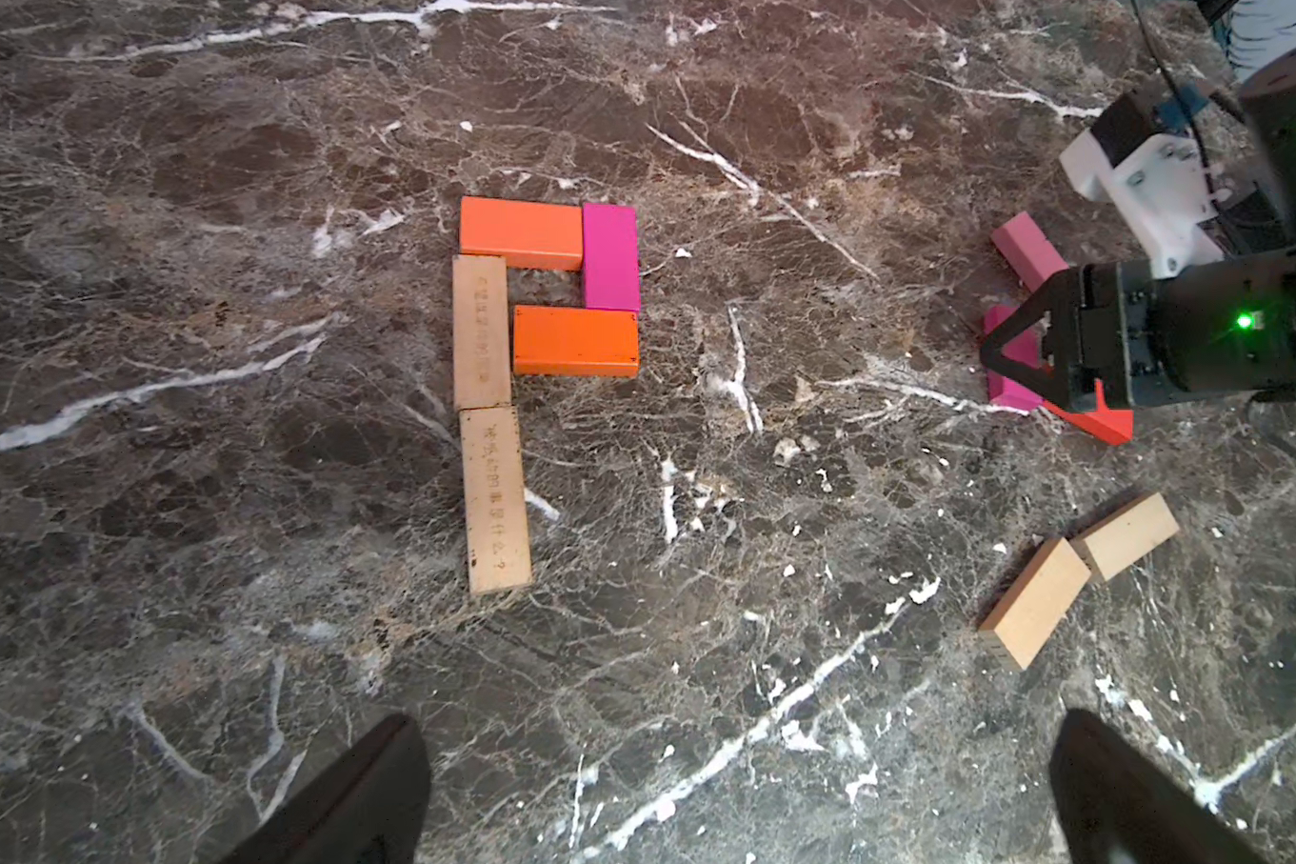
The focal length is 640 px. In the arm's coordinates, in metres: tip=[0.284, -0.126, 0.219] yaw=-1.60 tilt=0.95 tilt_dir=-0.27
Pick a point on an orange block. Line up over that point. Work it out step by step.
Orange block: pixel (530, 234)
Spot straight below the gripper: (581, 721)
Error right in the picture: about -0.048 m
Error up in the picture: about 0.211 m
Picture right, in the arm's axes = (cos(yaw), sin(yaw)) = (cos(-1.60), sin(-1.60)) = (-0.029, -1.000)
Picture up, in the arm's axes = (-sin(yaw), cos(yaw)) = (1.000, -0.029)
Move = error right * picture right + error up * picture up = -0.048 * (-0.029, -1.000) + 0.211 * (1.000, -0.029) = (0.212, 0.042) m
New position = tip + move = (0.284, -0.126) + (0.212, 0.042) = (0.496, -0.084) m
Length of the move = sqrt(0.212^2 + 0.042^2) = 0.216 m
Lined up to begin with (within 0.02 m)? 0.216 >= 0.02, so no
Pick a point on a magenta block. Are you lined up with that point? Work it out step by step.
Magenta block: pixel (612, 262)
Spot straight below the gripper: (581, 721)
Error right in the picture: about -0.006 m, ignoring height (the point only appears right of the landing spot because of the viewpoint)
Error up in the picture: about 0.204 m
Picture right, in the arm's axes = (cos(yaw), sin(yaw)) = (cos(-1.60), sin(-1.60)) = (-0.029, -1.000)
Picture up, in the arm's axes = (-sin(yaw), cos(yaw)) = (1.000, -0.029)
Move = error right * picture right + error up * picture up = -0.006 * (-0.029, -1.000) + 0.204 * (1.000, -0.029) = (0.204, 0.000) m
New position = tip + move = (0.284, -0.126) + (0.204, 0.000) = (0.488, -0.126) m
Length of the move = sqrt(0.204^2 + 0.000^2) = 0.204 m
Lined up (within 0.02 m)? 0.204 >= 0.02, so no
